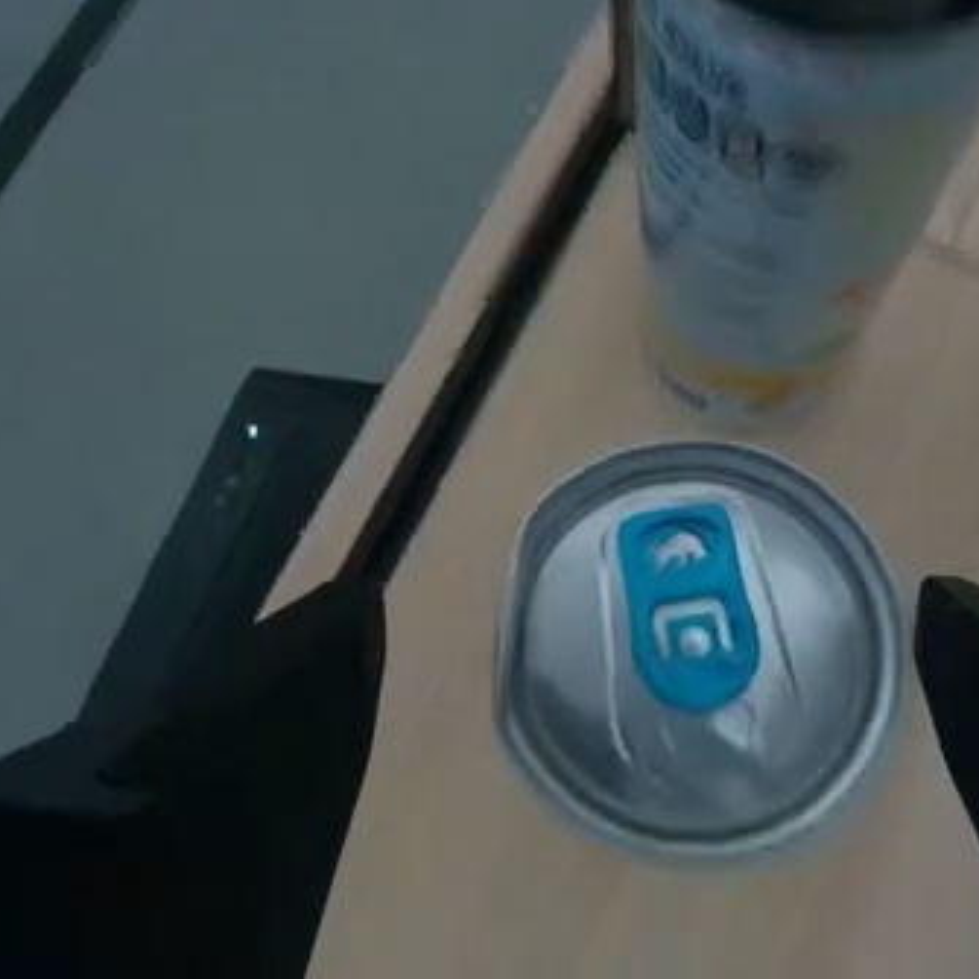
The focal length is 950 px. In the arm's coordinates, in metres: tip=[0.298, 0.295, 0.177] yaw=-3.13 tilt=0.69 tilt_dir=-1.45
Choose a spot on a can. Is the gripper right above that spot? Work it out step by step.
Can: pixel (828, 39)
Spot straight below the gripper: (684, 728)
Gap right in the picture ≈ 0.019 m
Gap up in the picture ≈ 0.065 m
Picture right, in the arm's axes = (cos(yaw), sin(yaw)) = (cos(-3.13), sin(-3.13)) = (-1.000, -0.012)
Picture up, in the arm's axes = (-sin(yaw), cos(yaw)) = (0.012, -1.000)
Move = gap right × picture right + gap up × picture up = 0.019 × (-1.000, -0.012) + 0.065 × (0.012, -1.000) = (-0.018, -0.065) m
Goal = tip + move = (0.298, 0.295) + (-0.018, -0.065) = (0.280, 0.230) m
Distance to move = √((-0.018)² + (-0.065)²) = 0.067 m
Lined up (within 0.02 m)? 0.067 ≥ 0.02, so no
